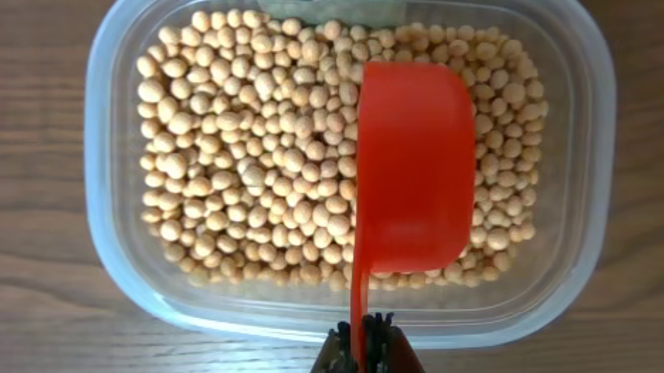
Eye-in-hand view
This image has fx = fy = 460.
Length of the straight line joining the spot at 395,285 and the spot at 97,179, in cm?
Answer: 10.3
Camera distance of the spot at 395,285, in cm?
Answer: 16.2
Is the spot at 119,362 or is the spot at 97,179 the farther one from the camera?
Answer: spot at 119,362
